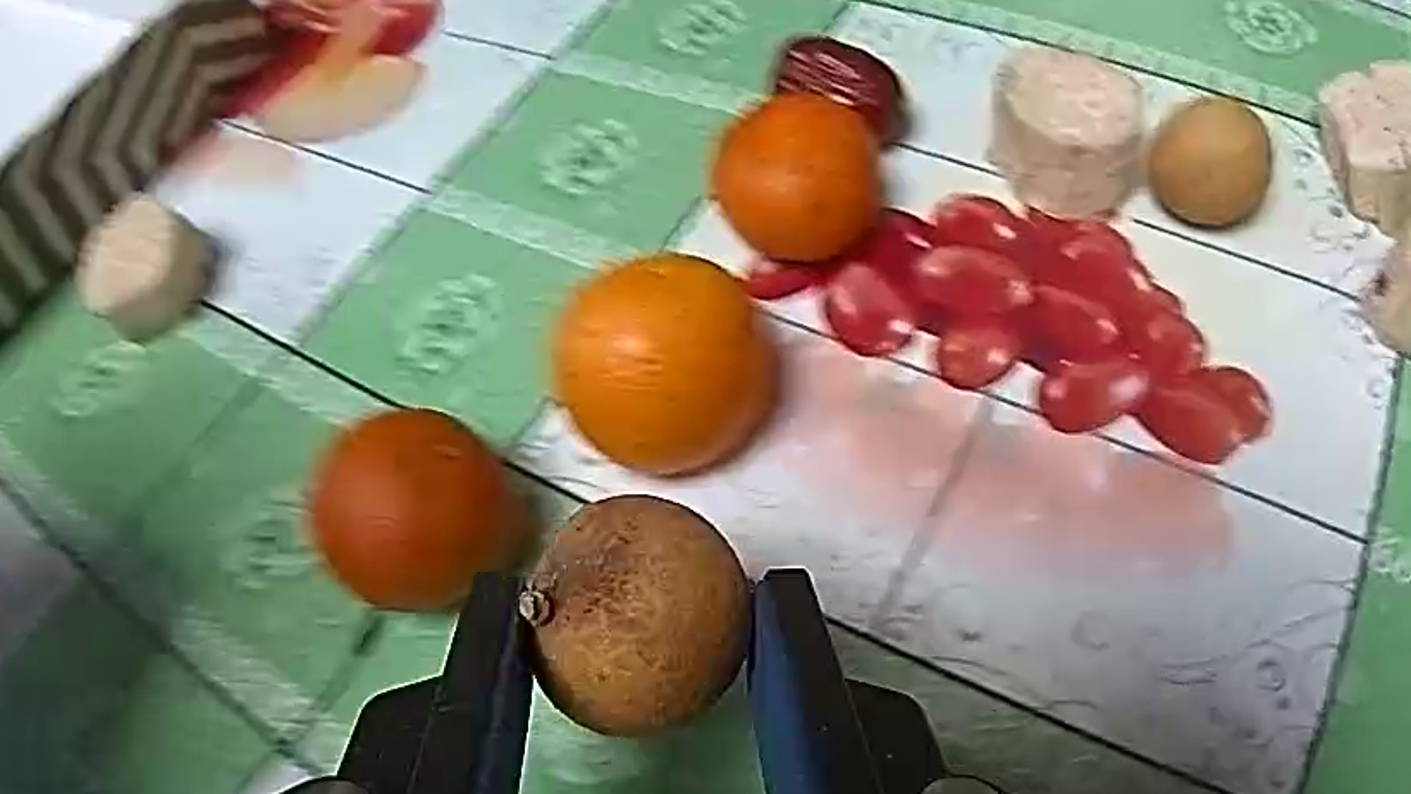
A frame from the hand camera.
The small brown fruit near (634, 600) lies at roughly 11.1 cm from the camera.
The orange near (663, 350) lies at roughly 15.3 cm from the camera.
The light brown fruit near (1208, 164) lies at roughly 16.6 cm from the camera.
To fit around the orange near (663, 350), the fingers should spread 3.2 cm.
